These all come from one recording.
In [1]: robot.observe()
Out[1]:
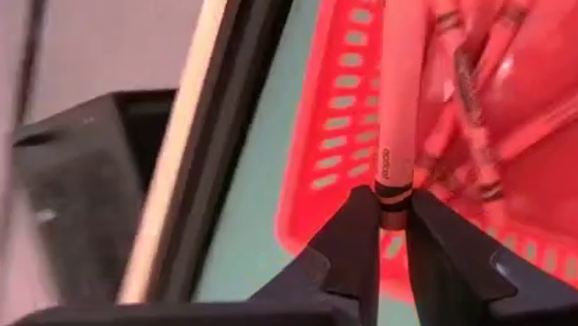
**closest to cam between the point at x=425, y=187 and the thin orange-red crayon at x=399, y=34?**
That would be the thin orange-red crayon at x=399, y=34.

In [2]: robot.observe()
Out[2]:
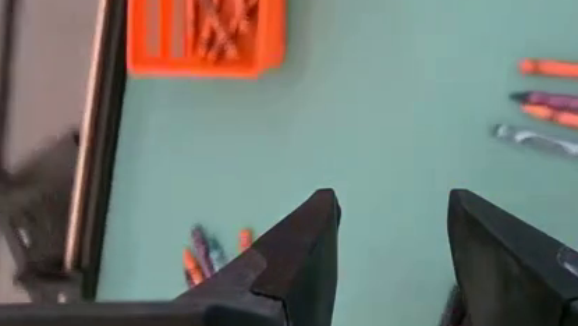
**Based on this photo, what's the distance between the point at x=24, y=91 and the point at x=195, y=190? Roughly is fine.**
That's roughly 142 cm.

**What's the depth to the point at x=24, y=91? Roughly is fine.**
157 cm.

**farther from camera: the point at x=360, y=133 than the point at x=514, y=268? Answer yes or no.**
Yes.

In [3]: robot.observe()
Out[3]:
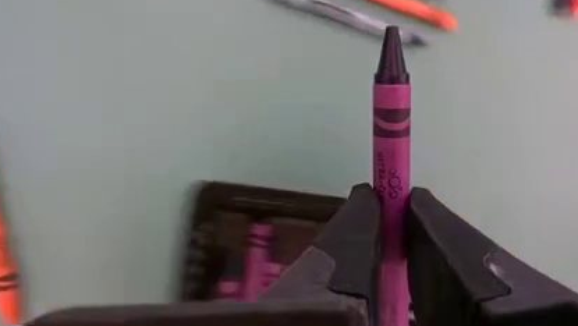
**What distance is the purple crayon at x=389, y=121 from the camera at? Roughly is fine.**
It's roughly 10 cm from the lens.

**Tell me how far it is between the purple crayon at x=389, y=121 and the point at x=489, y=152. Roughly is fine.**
Somewhere around 21 cm.

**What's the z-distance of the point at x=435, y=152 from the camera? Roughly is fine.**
Depth: 27 cm.

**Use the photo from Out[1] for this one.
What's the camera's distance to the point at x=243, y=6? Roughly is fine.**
I'd estimate 20 cm.

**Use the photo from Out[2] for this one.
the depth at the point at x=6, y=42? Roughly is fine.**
157 cm from the camera.

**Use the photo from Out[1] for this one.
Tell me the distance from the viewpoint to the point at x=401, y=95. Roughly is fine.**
Approximately 9 cm.

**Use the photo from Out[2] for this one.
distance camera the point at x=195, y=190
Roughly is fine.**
I'd say 41 cm.

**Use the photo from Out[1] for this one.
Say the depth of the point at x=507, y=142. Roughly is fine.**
Its depth is about 16 cm.

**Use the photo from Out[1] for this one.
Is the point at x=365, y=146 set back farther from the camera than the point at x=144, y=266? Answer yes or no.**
No.

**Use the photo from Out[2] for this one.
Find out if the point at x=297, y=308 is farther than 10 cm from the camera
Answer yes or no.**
No.

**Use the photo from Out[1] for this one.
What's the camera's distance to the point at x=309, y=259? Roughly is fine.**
It's roughly 7 cm from the lens.

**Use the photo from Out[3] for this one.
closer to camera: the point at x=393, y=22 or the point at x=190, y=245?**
The closer one is the point at x=190, y=245.

